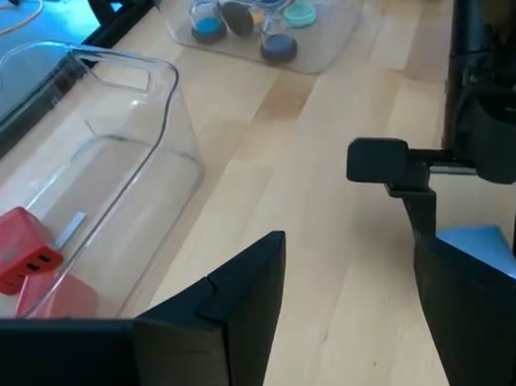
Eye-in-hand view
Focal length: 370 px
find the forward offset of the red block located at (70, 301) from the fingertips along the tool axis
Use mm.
It's 120 millimetres.

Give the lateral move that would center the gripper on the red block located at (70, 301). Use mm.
184 millimetres to the left to line up with the red block located at (70, 301).

